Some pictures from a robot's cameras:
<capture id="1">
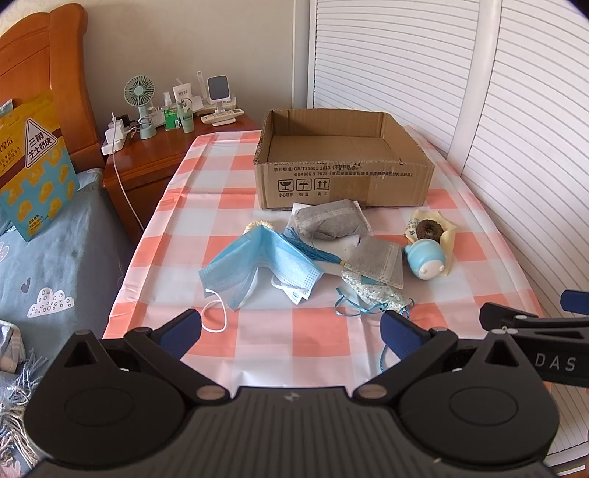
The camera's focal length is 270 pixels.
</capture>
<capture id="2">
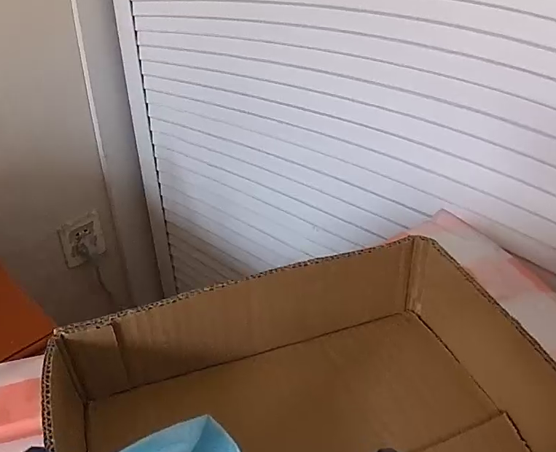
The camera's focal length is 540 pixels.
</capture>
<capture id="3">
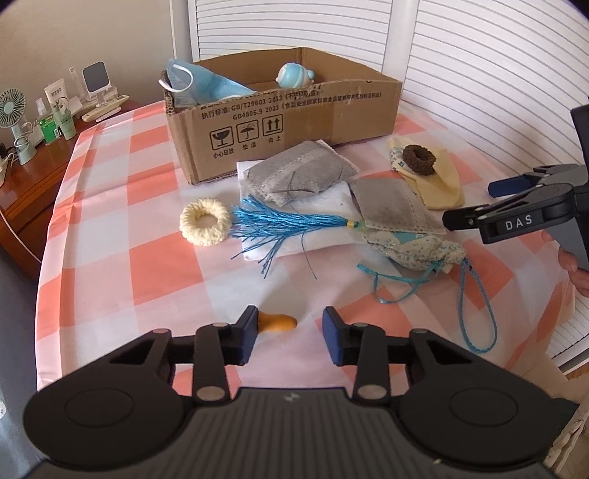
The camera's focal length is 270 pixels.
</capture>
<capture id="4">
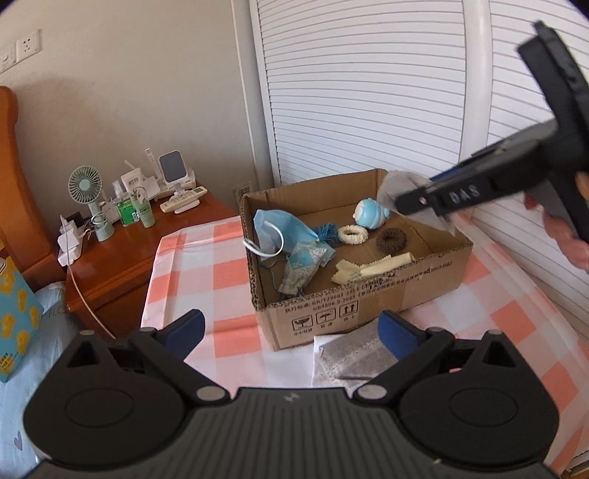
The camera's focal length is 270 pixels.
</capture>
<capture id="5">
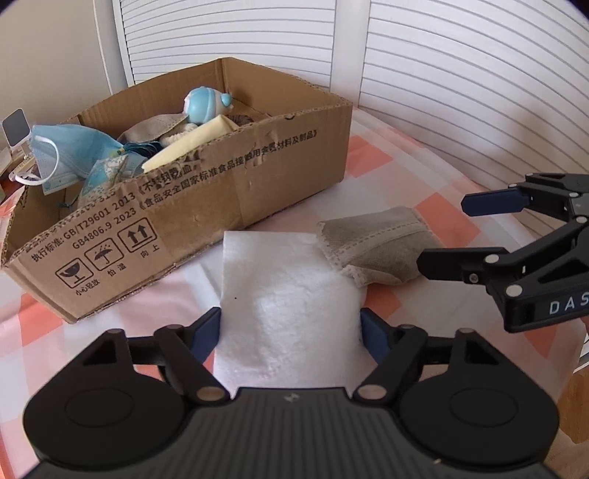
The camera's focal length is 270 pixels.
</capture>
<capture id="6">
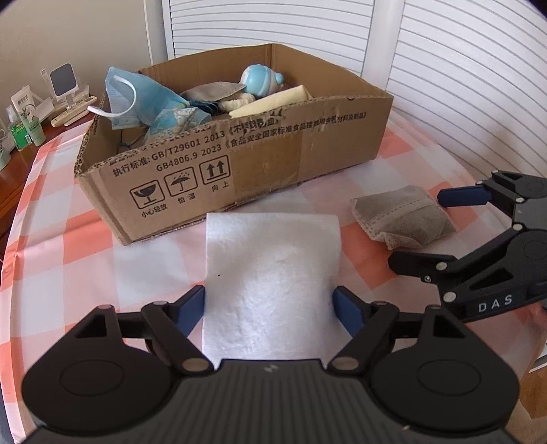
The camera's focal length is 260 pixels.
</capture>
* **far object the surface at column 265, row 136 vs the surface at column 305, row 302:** The surface at column 265, row 136.
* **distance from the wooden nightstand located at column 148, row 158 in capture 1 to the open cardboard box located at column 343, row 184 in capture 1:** 569 mm.
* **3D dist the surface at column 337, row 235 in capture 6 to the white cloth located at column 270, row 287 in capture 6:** 59 mm.
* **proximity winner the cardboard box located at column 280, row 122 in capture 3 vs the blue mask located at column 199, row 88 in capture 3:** The cardboard box.
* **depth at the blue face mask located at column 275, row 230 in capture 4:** 324 mm.
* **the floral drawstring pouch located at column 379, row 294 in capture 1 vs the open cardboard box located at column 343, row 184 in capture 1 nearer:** The floral drawstring pouch.
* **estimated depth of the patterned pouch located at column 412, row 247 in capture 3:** 174 mm.
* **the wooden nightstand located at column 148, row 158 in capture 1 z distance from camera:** 654 mm.
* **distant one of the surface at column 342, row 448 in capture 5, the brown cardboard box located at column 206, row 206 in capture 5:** The brown cardboard box located at column 206, row 206 in capture 5.
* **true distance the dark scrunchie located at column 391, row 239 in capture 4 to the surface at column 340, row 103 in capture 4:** 484 mm.
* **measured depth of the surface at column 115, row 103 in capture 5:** 260 mm.
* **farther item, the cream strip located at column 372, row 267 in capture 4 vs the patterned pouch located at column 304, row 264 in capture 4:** The patterned pouch.
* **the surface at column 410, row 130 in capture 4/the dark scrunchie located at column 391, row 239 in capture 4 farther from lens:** The surface at column 410, row 130 in capture 4.
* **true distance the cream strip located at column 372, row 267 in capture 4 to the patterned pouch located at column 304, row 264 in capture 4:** 92 mm.
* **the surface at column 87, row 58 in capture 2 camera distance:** 840 mm.
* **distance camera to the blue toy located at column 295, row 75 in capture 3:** 344 mm.
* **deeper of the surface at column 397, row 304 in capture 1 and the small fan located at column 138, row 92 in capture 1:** The small fan located at column 138, row 92 in capture 1.
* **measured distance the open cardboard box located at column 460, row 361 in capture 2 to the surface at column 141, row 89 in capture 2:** 708 mm.
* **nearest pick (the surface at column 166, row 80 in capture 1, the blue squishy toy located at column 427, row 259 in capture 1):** The blue squishy toy located at column 427, row 259 in capture 1.
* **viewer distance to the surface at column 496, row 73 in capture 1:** 333 mm.
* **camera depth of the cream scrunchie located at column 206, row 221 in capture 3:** 212 mm.
